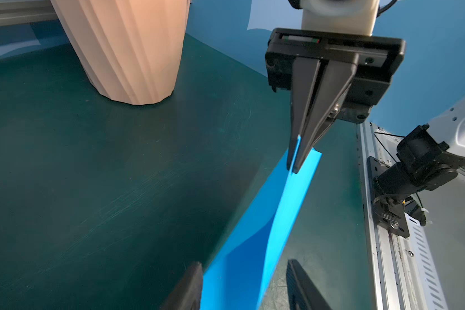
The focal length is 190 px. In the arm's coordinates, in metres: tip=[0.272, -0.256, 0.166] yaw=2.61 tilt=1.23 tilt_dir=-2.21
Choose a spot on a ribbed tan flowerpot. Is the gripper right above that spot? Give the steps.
Ribbed tan flowerpot: pixel (123, 20)
Where the gripper would land: (205, 300)
Offset right in the picture ≈ -0.161 m
Offset up in the picture ≈ 0.252 m
Picture right, in the arm's axes = (cos(yaw), sin(yaw)) = (cos(2.61), sin(2.61)) = (-0.862, 0.507)
Picture up, in the arm's axes = (-sin(yaw), cos(yaw)) = (-0.507, -0.862)
Move = offset right × picture right + offset up × picture up = -0.161 × (-0.862, 0.507) + 0.252 × (-0.507, -0.862) = (0.011, -0.299) m
Target = tip + move = (0.272, -0.256) + (0.011, -0.299) = (0.283, -0.555) m
Distance to move = √(0.011² + (-0.299)²) = 0.299 m
Lined up (within 0.02 m)? 0.299 ≥ 0.02, so no
